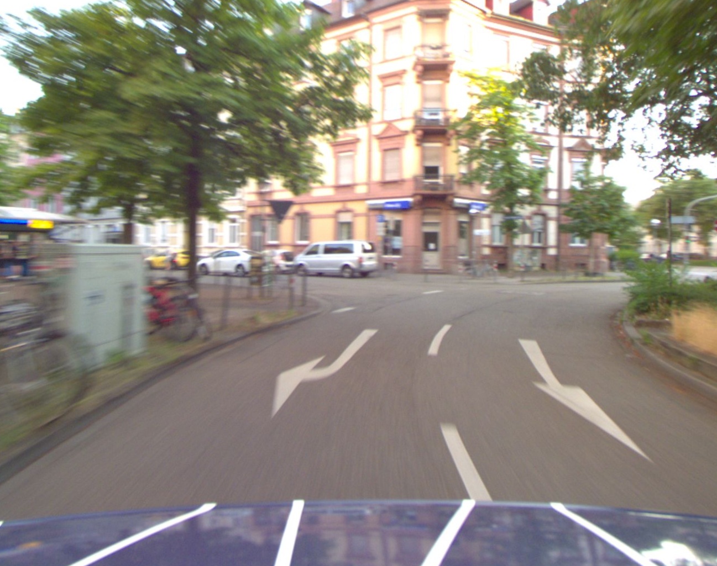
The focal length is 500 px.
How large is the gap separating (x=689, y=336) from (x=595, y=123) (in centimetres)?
853

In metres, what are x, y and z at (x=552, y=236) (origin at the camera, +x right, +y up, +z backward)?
(12.43, 3.16, -34.63)

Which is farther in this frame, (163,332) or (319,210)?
(319,210)

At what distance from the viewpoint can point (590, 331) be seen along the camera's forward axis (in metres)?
11.1

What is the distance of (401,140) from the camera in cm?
2934

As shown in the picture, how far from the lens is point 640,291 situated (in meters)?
12.5

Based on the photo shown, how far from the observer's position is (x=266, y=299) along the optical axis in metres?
15.6

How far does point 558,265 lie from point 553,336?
25850 millimetres

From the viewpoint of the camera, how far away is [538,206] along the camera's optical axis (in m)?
33.8

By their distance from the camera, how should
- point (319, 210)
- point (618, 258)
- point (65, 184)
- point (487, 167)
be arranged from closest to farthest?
1. point (65, 184)
2. point (487, 167)
3. point (319, 210)
4. point (618, 258)

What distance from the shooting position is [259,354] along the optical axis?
7919 mm

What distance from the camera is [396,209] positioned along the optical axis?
30.0 m

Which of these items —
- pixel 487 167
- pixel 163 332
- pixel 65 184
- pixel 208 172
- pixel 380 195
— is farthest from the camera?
pixel 380 195

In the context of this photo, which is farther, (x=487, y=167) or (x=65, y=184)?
(x=487, y=167)

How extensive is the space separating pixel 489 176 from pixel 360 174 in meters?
8.57

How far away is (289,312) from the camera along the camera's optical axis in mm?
12501

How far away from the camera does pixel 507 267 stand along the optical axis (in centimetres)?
3266

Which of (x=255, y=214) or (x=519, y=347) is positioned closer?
(x=519, y=347)

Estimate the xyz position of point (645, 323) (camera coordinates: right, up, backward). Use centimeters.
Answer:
(554, -77, -1073)

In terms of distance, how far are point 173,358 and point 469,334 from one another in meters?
5.64

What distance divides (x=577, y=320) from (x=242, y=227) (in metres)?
27.9

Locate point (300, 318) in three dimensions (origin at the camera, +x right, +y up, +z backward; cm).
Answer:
(-139, -81, -1152)

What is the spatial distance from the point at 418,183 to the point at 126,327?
24.9m
